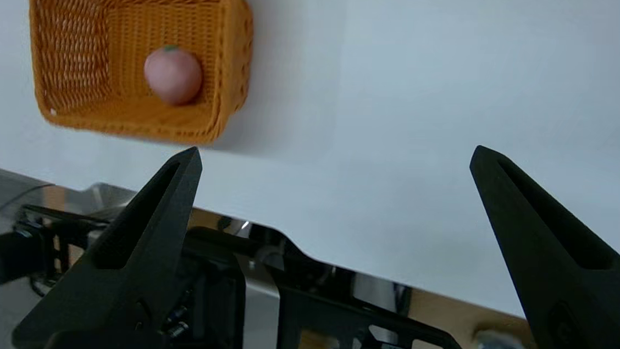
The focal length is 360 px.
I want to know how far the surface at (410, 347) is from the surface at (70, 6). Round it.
59 centimetres

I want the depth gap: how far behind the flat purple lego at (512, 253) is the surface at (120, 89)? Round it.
no flat purple lego in view

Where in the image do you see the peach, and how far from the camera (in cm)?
(173, 76), 42 centimetres

